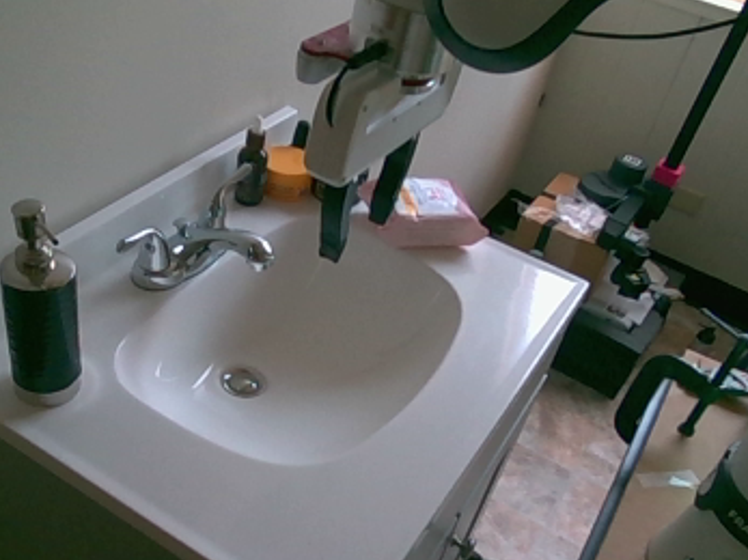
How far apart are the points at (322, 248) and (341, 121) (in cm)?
14.8
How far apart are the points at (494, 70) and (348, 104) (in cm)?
12.1
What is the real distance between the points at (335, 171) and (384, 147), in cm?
7.4
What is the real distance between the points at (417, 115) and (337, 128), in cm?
12.2
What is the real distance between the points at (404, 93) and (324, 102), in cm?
7.6
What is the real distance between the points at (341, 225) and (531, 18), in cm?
25.6
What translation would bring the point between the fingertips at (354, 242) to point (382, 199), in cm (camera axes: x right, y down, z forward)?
2.7, -4.1, 0.8
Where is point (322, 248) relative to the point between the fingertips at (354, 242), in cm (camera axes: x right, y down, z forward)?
-3.1, 1.1, -3.9
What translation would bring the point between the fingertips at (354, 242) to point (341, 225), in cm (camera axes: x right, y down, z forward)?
-1.6, -0.5, -7.1
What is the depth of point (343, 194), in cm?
68.9
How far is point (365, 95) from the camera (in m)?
0.615
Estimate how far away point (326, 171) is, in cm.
63.9
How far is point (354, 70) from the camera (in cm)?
60.5
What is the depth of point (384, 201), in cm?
79.1
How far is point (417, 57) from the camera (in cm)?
62.7
